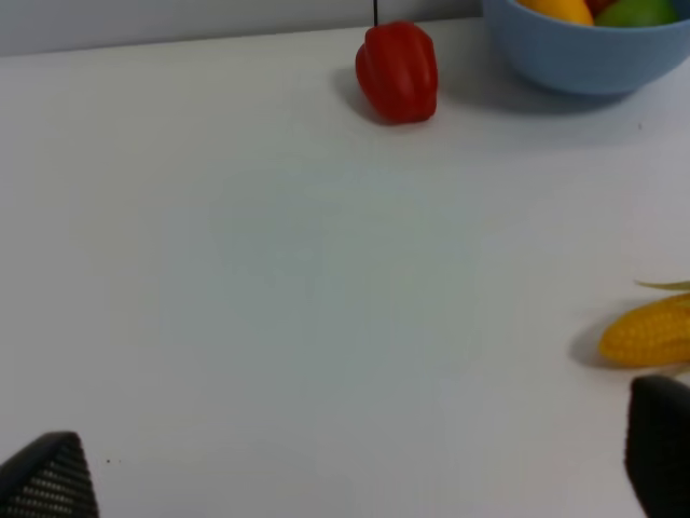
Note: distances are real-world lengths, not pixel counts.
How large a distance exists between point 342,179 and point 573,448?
0.260m

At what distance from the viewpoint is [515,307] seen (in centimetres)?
42.9

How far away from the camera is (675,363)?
15.28 inches

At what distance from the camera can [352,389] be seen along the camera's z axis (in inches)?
15.72

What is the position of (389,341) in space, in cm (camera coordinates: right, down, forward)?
(2.9, 5.5, 41.9)

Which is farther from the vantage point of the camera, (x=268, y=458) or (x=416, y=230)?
(x=416, y=230)

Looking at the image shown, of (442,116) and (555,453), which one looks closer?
(555,453)

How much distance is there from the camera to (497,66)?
1.968 ft

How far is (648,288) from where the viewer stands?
0.430 m

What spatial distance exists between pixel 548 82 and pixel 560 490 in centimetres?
30.4

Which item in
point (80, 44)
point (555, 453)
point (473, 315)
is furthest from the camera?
point (80, 44)

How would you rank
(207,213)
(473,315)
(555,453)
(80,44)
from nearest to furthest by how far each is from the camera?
(555,453), (473,315), (207,213), (80,44)

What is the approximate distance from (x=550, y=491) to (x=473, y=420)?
5.4 cm

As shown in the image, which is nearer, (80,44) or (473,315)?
(473,315)

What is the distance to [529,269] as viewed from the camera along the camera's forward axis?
0.448m

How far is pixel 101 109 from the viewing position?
0.599 metres

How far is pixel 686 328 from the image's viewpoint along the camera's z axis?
378 mm

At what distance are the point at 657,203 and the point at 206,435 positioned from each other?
0.350 meters

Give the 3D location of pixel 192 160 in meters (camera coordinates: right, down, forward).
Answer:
(-0.126, -0.079, 0.547)

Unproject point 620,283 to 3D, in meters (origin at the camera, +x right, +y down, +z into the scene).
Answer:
(0.182, 0.018, 0.435)

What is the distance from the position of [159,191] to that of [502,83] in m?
0.310

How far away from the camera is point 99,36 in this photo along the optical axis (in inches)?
25.25

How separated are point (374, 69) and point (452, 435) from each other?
30.4cm
